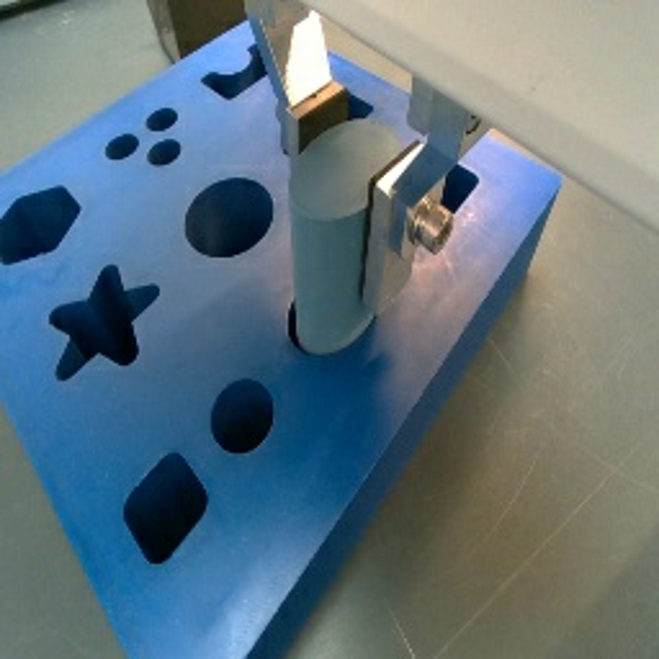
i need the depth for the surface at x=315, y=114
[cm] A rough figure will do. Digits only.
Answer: 13
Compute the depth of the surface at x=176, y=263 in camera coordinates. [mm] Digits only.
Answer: 178
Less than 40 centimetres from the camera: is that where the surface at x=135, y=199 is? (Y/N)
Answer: Y
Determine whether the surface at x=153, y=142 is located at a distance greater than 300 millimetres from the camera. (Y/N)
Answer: N
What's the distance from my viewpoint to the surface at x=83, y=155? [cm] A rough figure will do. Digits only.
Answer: 22
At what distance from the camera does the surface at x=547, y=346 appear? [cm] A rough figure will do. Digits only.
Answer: 21
